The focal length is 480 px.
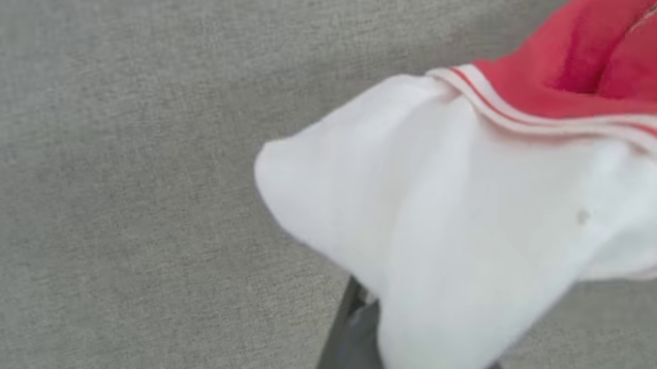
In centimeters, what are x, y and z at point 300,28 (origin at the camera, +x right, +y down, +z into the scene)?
(-1.1, -6.7, 20.4)

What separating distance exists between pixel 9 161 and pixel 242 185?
0.102 meters

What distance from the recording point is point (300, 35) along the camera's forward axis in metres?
0.204

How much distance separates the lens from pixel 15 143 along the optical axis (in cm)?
22.3

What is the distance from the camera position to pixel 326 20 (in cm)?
20.3

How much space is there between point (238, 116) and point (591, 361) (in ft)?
0.648

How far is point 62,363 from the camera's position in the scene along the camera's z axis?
228 mm

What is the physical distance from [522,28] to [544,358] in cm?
15.2

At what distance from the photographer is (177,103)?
0.212m

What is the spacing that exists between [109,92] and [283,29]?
7.9cm

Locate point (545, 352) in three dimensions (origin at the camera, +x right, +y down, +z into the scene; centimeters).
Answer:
(10.1, 7.9, 20.9)

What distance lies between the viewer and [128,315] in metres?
0.222

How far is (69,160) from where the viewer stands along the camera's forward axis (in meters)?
0.219

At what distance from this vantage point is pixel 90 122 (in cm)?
21.8

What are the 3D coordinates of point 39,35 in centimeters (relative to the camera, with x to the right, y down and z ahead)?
(-12.4, -6.5, 22.2)

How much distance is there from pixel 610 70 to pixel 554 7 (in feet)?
0.224

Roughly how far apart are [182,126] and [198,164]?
17mm

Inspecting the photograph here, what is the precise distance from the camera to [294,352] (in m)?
0.217
